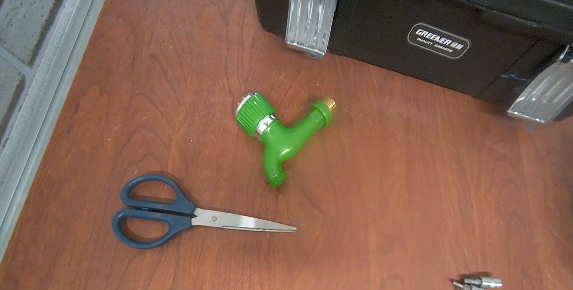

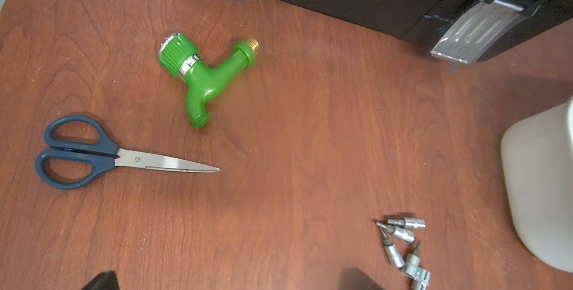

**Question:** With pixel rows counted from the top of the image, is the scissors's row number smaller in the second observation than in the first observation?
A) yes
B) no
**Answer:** A

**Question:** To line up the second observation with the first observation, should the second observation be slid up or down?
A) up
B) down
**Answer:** B

